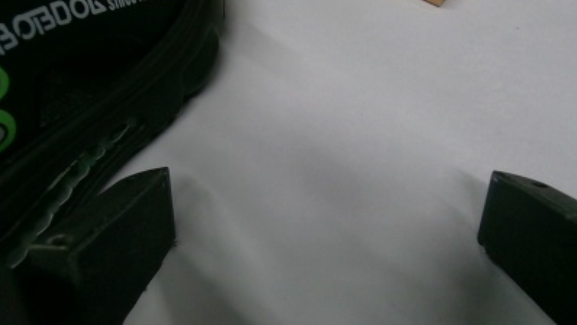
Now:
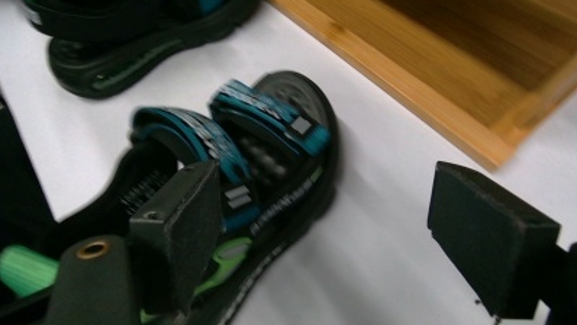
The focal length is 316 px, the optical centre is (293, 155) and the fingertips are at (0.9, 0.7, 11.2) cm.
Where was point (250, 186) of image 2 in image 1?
out of view
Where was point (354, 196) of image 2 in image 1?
[253, 57]
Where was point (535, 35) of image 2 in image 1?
out of view
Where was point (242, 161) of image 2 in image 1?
out of view
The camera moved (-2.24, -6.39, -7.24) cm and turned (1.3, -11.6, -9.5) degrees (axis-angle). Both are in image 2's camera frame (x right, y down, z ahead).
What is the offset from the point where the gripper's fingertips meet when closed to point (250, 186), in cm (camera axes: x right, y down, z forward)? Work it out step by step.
Match in image 1: out of view, so can't triangulate
Estimated depth ≈ 14.1 cm
Right of the camera = (x − centre x) × depth ÷ focal length = (250 − 293) × 14.1 ÷ 316 = -1.9 cm
Down from the camera = (y − centre y) × depth ÷ focal length = (186 − 155) × 14.1 ÷ 316 = 1.4 cm
From the fingertips = (right, down, depth) − fingertips = (-1.9, 1.4, 14.1) − (0.9, 0.7, 11.2) = (-2.8, 0.7, 2.9) cm
Is that point where the fingertips would close? no
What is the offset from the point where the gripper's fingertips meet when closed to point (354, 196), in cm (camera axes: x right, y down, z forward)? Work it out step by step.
Match in image 1: (253, 57)
Lens distortion: small
With the camera's turn undone = (253, 57) rotated by (-1.3, 11.6, 9.5) degrees = (333, 65)
Shift in y = 65 − 196 = -131 px
Pixels from centre = 65 − 155 = -90 px
Depth = (focal length × move down − pixels from centre × move ahead) ÷ shift = (316 × (-6.39) − (-90) × (-7.24)) ÷ (-131) = (-2019.24 − 651.6) ÷ (-131) = -2670.84 ÷ (-131) = 20.4 cm
Right of the camera = (x − centre x) × depth ÷ focal length = (354 − 293) × 20.4 ÷ 316 = 3.9 cm
Down from the camera = (y − centre y) × depth ÷ focal length = (196 − 155) × 20.4 ÷ 316 = 2.6 cm
From the fingertips = (right, down, depth) − fingertips = (3.9, 2.6, 20.4) − (0.9, 0.7, 11.2) = (3.0, 1.9, 9.2) cm
Is that point where the fingertips would close? no
